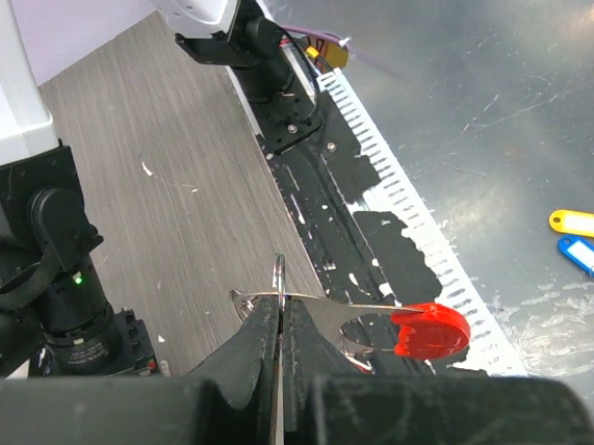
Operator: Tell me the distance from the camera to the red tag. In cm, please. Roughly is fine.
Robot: 17 cm or so.
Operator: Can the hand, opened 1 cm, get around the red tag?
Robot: no
